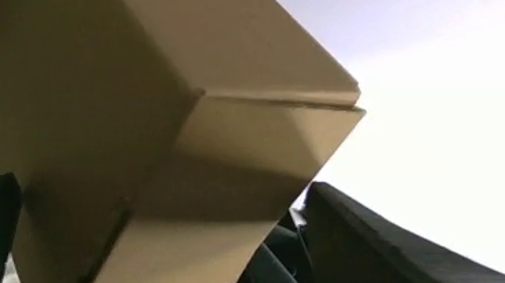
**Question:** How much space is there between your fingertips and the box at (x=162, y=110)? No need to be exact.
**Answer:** About 5 cm.

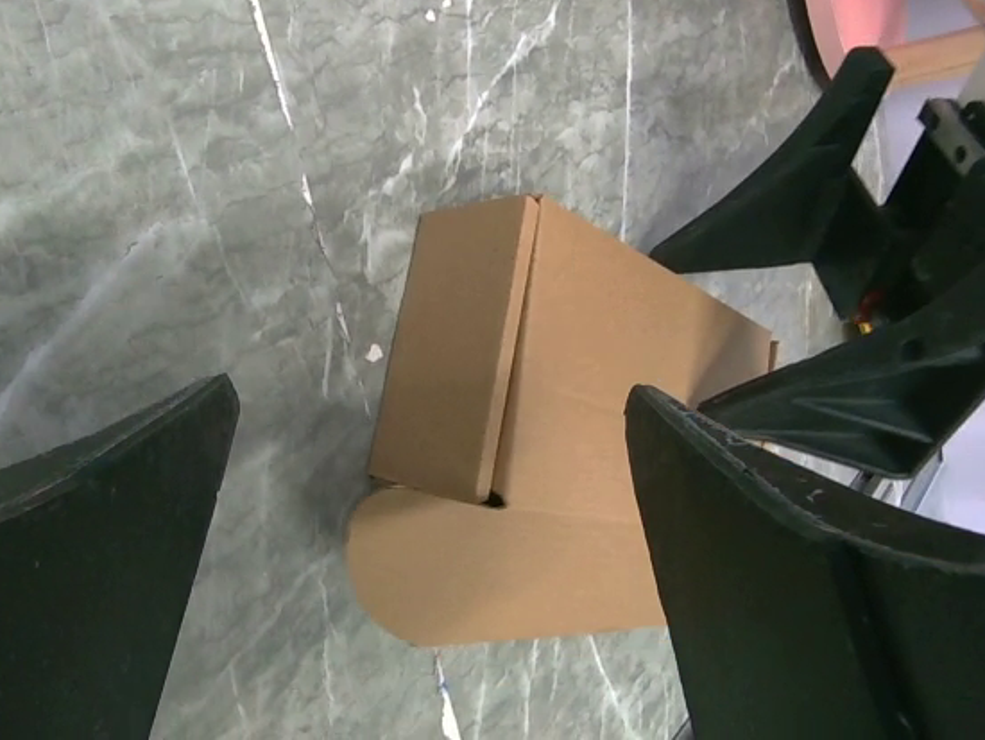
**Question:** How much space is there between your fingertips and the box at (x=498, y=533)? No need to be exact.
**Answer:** About 7 cm.

